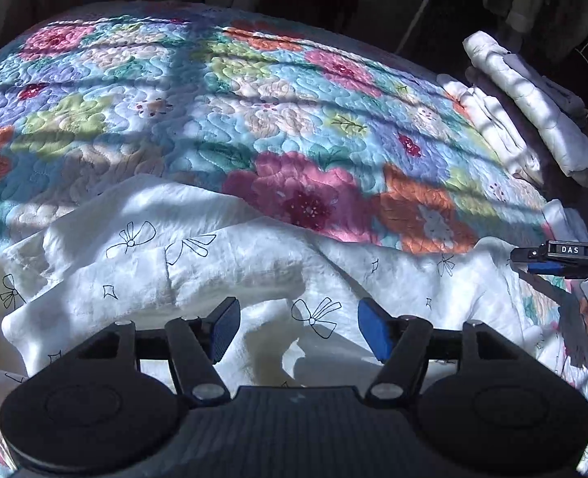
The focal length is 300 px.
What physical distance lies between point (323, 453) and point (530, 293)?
1.512 feet

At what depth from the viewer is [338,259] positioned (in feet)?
0.777

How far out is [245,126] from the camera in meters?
0.338

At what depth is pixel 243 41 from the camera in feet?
1.575

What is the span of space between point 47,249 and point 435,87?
0.875 metres

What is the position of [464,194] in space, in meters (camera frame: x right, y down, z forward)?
(0.261, -0.067, 0.412)

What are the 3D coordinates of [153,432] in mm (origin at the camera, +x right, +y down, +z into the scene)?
(-27, 37, 45)

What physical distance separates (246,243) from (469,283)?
24.0cm

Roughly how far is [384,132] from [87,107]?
0.404m

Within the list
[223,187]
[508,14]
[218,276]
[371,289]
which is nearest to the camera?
[218,276]

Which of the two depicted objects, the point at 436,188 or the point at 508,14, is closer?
the point at 436,188

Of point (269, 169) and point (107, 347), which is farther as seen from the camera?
point (269, 169)

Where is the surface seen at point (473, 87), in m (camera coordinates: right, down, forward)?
(0.488, -0.409, 0.651)

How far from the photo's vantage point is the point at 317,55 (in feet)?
1.689

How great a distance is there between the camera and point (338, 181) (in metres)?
0.321

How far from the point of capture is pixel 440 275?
0.899 feet

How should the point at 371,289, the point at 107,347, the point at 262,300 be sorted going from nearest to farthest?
1. the point at 107,347
2. the point at 262,300
3. the point at 371,289

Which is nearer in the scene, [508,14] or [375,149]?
[375,149]

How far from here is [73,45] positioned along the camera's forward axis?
34.0cm

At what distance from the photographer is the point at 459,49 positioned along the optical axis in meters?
0.890

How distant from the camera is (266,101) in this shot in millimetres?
383

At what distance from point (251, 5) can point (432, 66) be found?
29.29 inches

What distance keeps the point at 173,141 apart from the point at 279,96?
18.1cm
